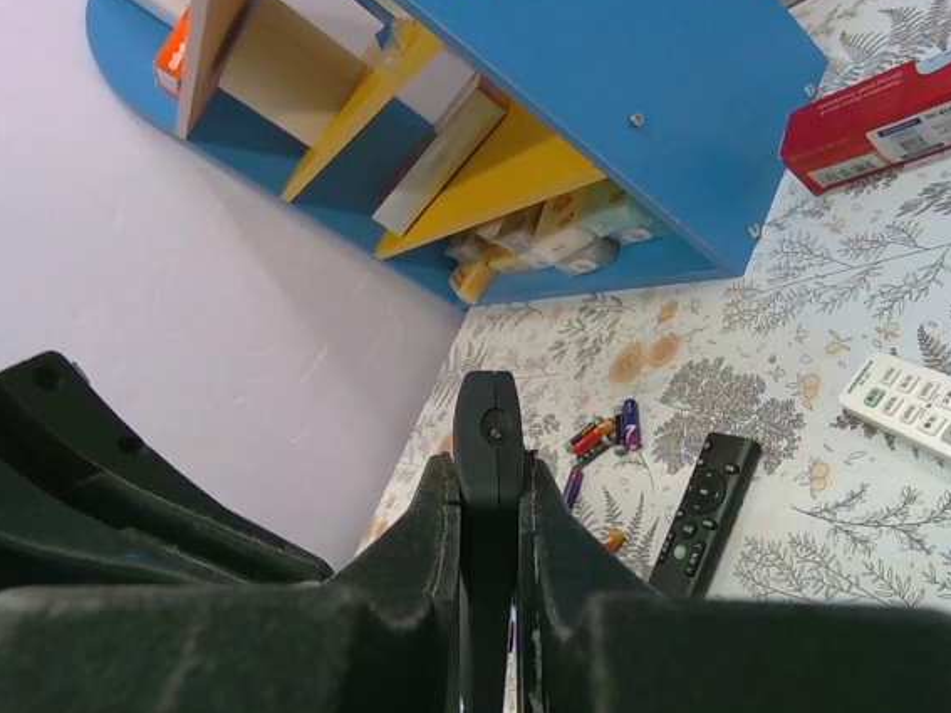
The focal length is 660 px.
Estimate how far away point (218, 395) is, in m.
0.78
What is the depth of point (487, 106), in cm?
65.7
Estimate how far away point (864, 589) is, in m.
0.32
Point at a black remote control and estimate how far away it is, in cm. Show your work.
Location: (727, 462)
Edges: (680, 506), (731, 526)
Size in the image = √((731 - 680)² + (526 - 506)²) = 55 px
Physical size ≈ 3.4 cm
Distance from the camera = focal length · physical size / size in the image = 660 · 3.4 / 55 = 40.8 cm
